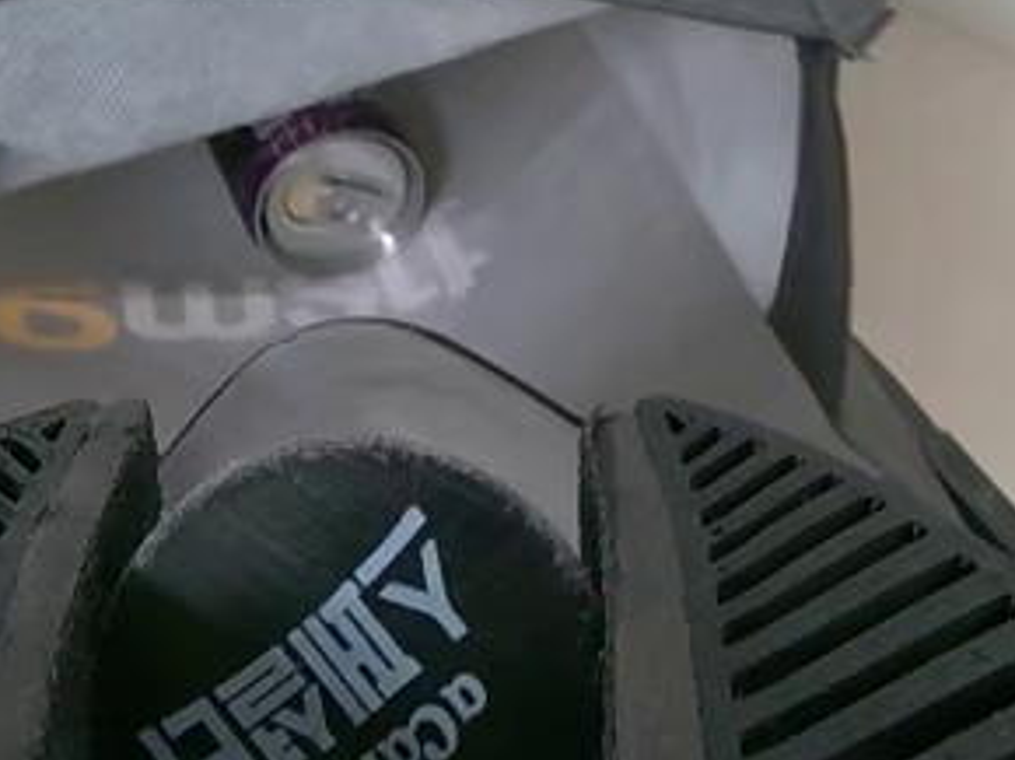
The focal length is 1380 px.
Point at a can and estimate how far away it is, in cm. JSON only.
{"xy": [330, 183], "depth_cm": 41.4}
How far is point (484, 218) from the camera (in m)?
0.427
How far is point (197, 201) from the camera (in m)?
0.451
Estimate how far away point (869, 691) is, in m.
0.083
